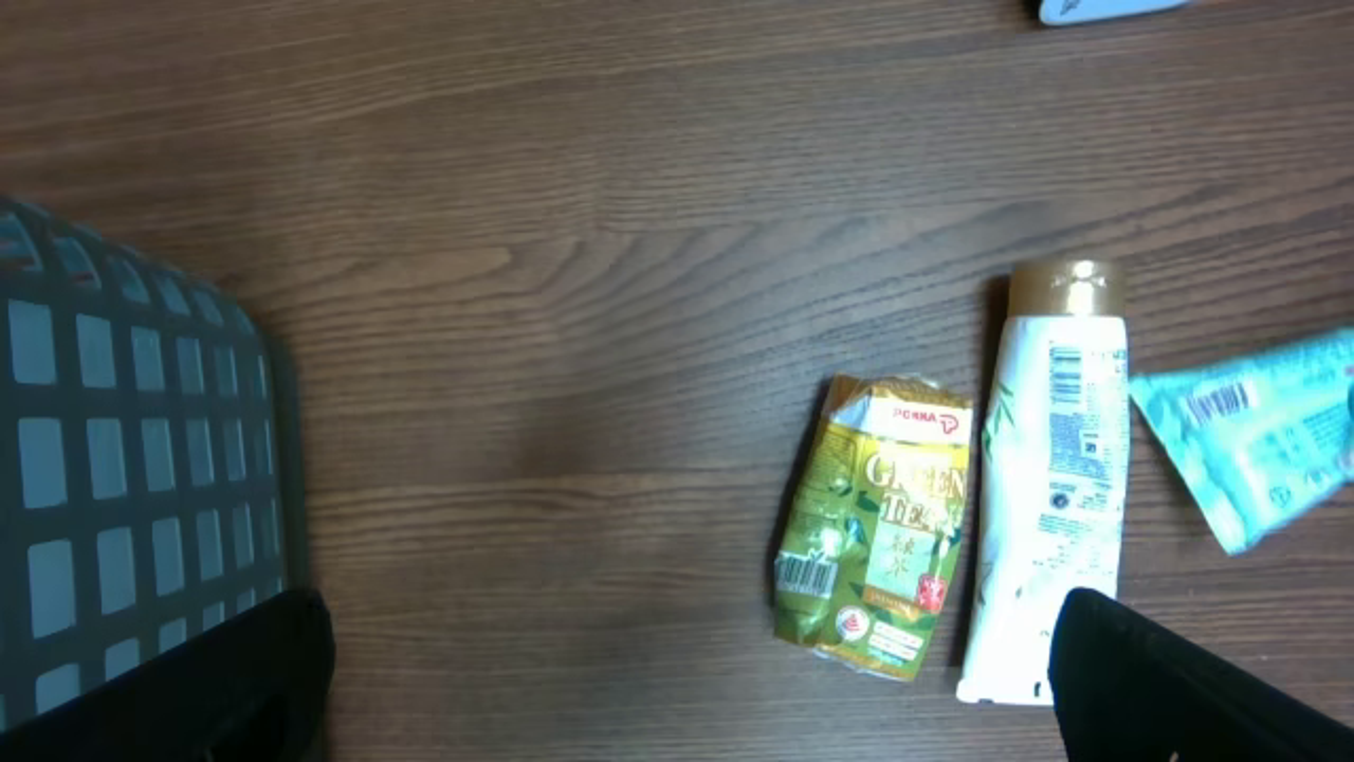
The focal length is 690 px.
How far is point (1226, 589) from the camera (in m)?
0.336
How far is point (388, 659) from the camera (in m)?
0.358
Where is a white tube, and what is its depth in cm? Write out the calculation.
Location: (1054, 432)
Edges: (1030, 703), (1074, 261)
Apparent size = √((1074 - 1030)² + (703 - 261)²) = 444 px
Real size ≈ 20.5 cm
Depth = focal length × real size / apparent size = 690 × 20.5 / 444 = 31.9 cm
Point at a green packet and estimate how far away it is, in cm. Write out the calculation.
Location: (868, 557)
Edges: (834, 657), (923, 381)
Apparent size = √((923 - 834)² + (657 - 381)²) = 290 px
Real size ≈ 12.8 cm
Depth = focal length × real size / apparent size = 690 × 12.8 / 290 = 30.5 cm
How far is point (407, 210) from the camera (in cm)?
37.1
